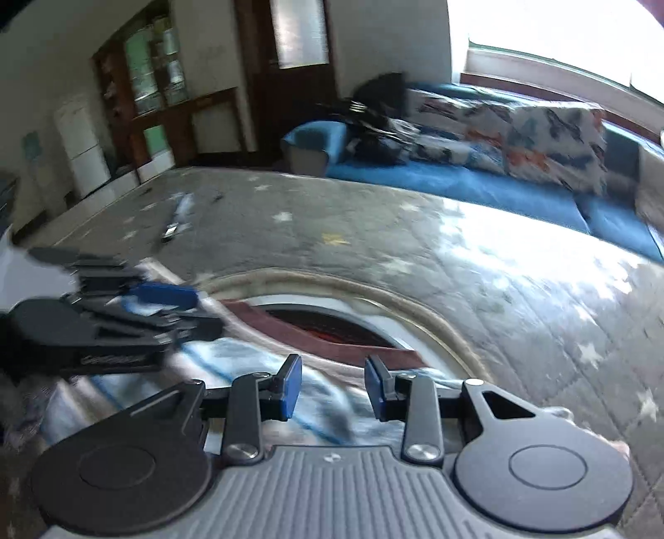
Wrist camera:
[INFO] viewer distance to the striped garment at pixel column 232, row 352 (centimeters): 18.5
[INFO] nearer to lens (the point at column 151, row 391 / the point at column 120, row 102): point at column 151, row 391
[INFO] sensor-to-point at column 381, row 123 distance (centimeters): 126.3
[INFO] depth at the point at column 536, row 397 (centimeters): 14.6
